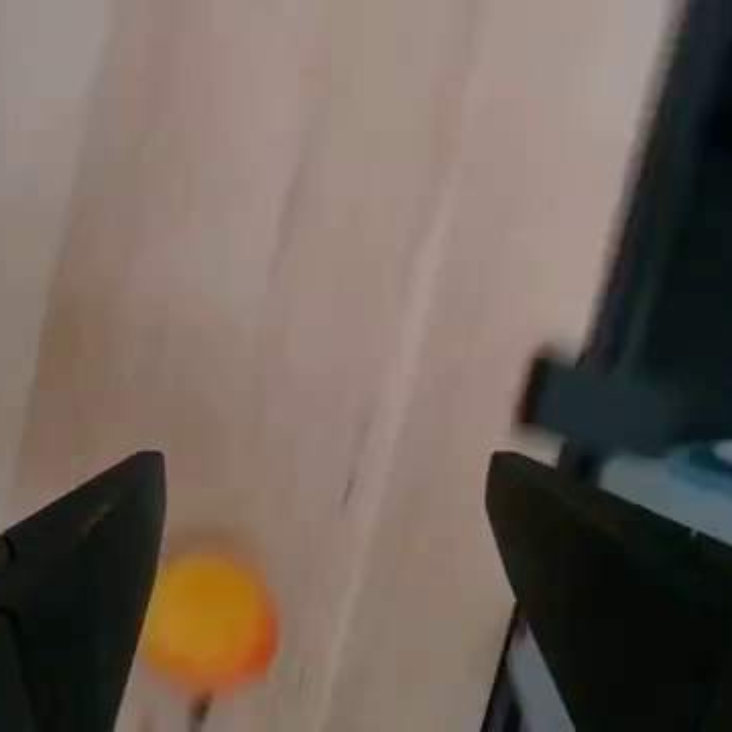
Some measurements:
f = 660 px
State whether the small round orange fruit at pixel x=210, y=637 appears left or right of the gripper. Left
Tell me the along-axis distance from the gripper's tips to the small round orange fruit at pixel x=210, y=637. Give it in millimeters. 33 millimeters
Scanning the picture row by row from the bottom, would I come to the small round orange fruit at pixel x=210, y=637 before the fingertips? Yes
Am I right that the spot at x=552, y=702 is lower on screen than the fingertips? Yes
